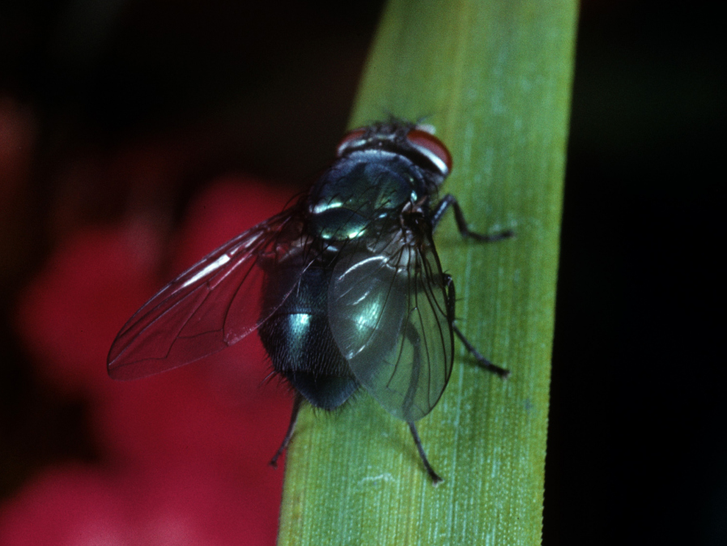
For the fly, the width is 0.6 inches.
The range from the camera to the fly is 0.9 inches.
